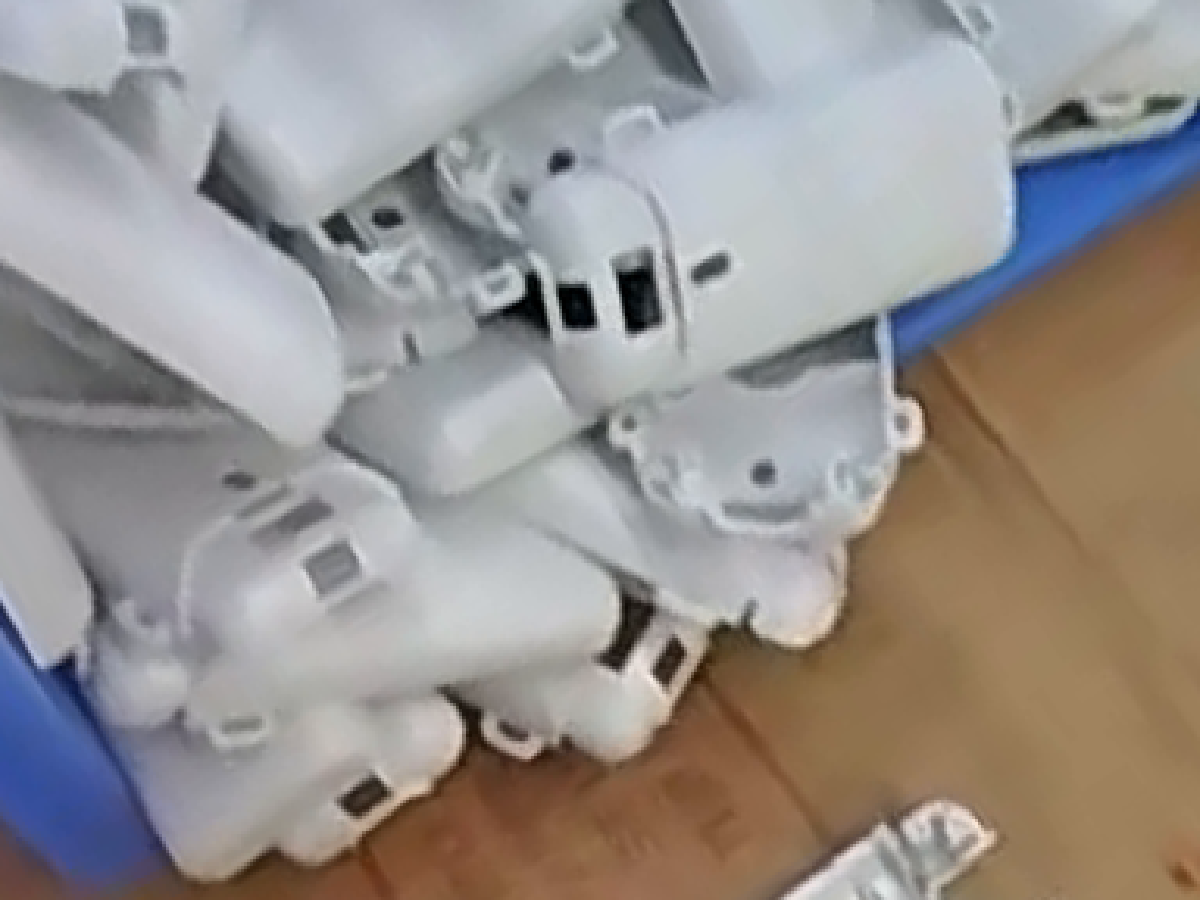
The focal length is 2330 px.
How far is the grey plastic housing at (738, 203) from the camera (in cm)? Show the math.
Edges: (541, 300), (1010, 134)
True size ≈ 8.9 cm
Size in the image = sqrt((1010 - 541)^2 + (300 - 134)^2) = 498 px
Distance from the camera = focal length * true size / size in the image = 2330 * 8.9 / 498 = 41.6 cm
